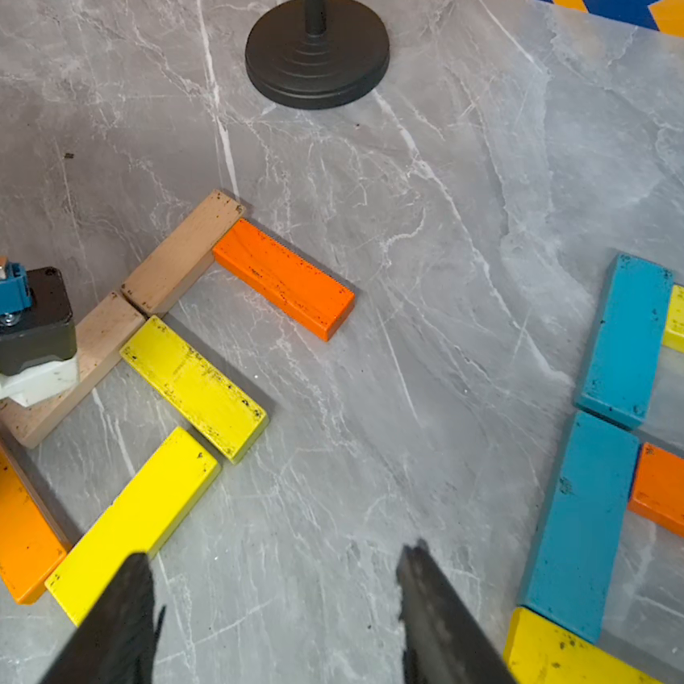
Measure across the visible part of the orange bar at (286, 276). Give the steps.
True size ~ 9.2 cm
Edges: (226, 233), (345, 319)
Apparent size = sqrt((345 - 226)**2 + (319 - 233)**2) = 147 px
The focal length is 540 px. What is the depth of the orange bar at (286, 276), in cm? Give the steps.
Depth = focal length * true size / apparent size = 540 * 9.2 / 147 = 33.8 cm
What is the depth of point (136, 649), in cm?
8.2
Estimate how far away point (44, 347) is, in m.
0.23
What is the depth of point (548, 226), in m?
0.34
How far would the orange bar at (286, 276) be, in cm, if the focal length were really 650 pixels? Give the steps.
Depth = focal length * true size / apparent size = 650 * 9.2 / 147 = 40.7 cm
